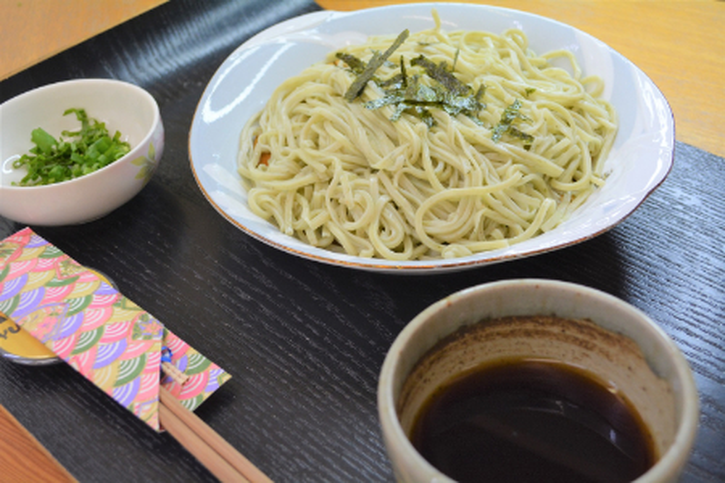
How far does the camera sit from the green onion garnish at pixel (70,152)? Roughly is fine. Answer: 40cm
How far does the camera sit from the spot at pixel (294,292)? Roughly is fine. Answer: 34cm
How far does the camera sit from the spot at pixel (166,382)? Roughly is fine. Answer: 30cm
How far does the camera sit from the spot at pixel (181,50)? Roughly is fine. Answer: 49cm
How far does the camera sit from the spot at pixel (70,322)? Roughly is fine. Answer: 32cm
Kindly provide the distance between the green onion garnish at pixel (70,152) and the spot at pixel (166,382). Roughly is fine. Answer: 15cm
